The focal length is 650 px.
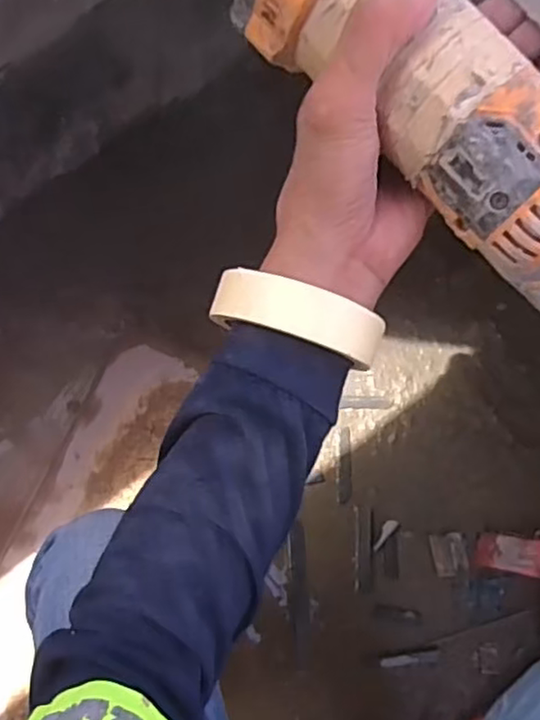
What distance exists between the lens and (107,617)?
1.029ft

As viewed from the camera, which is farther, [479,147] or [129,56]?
[129,56]

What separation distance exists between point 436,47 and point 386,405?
0.778 metres

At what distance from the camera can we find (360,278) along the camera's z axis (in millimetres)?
339

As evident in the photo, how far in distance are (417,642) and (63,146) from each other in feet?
2.952

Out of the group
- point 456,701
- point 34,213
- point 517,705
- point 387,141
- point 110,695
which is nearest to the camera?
point 110,695

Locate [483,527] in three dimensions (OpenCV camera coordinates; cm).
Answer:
(32.4, 26.0, 101.6)

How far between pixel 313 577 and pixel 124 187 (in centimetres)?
69.0

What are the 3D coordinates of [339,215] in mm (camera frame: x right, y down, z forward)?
(31, -64, 320)

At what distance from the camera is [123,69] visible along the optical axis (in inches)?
38.38

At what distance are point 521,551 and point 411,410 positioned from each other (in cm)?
26.8

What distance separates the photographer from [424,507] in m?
1.013

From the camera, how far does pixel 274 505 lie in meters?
0.339

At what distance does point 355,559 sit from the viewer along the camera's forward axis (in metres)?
0.956

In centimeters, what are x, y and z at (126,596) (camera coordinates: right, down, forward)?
(-7.4, 12.4, 32.1)

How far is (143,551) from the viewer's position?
0.323 meters

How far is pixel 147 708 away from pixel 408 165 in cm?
28.3

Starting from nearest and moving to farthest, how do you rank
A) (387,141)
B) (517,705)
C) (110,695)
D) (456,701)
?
(110,695) < (387,141) < (517,705) < (456,701)

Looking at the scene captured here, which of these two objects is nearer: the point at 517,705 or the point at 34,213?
the point at 517,705

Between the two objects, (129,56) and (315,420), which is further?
(129,56)

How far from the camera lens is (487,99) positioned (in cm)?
30.1

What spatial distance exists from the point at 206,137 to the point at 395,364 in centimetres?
48.5

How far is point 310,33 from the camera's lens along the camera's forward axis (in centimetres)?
32.7
